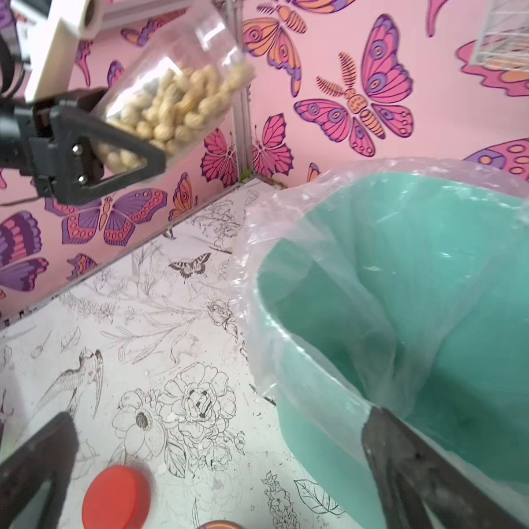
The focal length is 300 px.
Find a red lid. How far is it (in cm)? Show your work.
Position in the image: (117, 498)
Opposite edges: (84, 497), (150, 497)
Size in the image = 150 - 84 = 66 px
True size ≈ 7.4 cm
Depth = focal length · true size / size in the image = 300 · 7.4 / 66 = 33.6 cm
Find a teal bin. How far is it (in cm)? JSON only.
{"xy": [455, 303], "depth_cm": 30.2}
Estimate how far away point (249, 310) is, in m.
0.208
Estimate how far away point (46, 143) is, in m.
0.209
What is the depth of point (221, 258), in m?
0.617
